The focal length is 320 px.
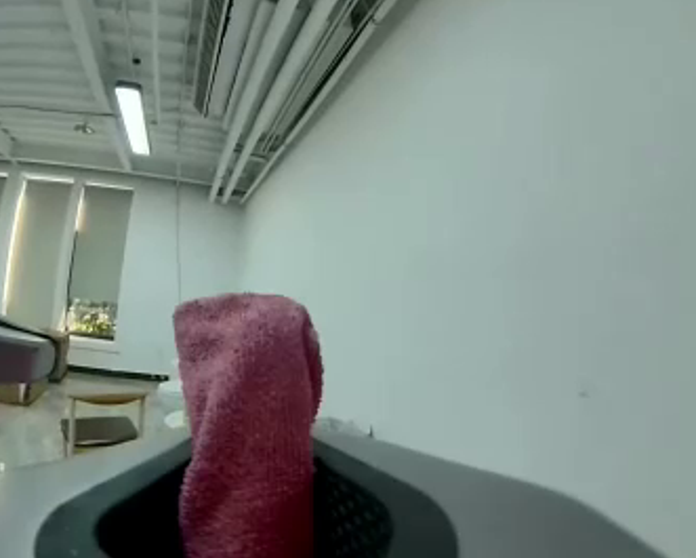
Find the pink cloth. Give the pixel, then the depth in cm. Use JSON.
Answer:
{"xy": [249, 434], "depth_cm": 7.1}

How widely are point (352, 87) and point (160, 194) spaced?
3.366 metres

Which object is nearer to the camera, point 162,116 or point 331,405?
point 331,405

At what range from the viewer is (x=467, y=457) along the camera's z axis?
85.2 centimetres

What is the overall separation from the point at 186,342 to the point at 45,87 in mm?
3629

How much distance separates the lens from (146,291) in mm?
3647

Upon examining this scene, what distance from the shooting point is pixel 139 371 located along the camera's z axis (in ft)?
11.512

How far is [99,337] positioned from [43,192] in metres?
2.332

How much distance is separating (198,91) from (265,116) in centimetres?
59.4

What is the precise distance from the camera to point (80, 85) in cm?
191.0

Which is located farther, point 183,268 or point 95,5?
point 183,268

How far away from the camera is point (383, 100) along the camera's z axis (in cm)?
144.5

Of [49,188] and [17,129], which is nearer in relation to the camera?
[17,129]

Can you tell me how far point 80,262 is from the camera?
130.09 inches

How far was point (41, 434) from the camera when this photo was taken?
60.10 inches

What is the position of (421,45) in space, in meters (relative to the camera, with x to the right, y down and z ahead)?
(0.360, -0.954, 1.195)

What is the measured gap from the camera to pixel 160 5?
1.374 metres

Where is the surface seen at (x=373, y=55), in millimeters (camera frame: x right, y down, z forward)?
(194, -1167, 1531)
